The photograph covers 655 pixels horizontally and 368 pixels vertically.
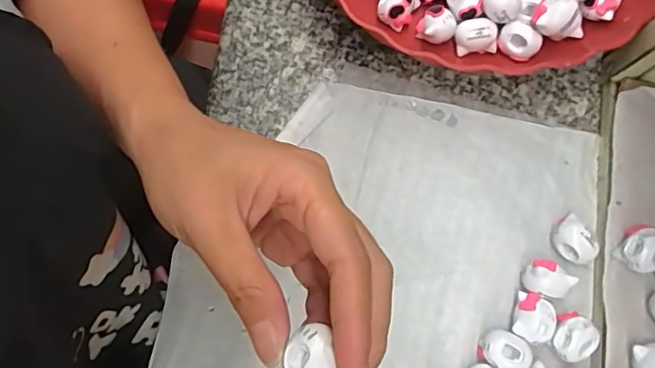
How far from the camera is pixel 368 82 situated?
14.09 inches

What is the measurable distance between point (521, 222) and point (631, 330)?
7.8 cm

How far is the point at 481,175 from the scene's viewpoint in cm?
34.3

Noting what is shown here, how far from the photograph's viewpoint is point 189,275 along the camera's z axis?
1.086 feet

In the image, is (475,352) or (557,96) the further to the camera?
(557,96)

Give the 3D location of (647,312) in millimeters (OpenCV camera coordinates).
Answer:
(172, 69, 315)

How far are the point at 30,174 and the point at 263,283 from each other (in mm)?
96

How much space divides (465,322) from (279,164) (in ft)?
0.613

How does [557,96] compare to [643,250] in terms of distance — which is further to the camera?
[557,96]

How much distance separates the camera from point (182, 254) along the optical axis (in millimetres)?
334

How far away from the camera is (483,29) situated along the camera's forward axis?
34.3cm

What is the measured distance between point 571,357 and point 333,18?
24.6cm

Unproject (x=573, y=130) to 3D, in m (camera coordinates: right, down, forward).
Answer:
(0.153, -0.034, 0.353)

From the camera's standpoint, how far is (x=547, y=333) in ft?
1.023

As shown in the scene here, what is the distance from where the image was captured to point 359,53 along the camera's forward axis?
362mm

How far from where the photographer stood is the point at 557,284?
1.039 feet

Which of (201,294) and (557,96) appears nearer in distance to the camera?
(201,294)

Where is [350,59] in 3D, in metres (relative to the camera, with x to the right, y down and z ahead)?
(0.015, -0.082, 0.362)

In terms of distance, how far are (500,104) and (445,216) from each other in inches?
3.29

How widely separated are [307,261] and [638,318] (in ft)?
0.653

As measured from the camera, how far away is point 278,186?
19.2 cm
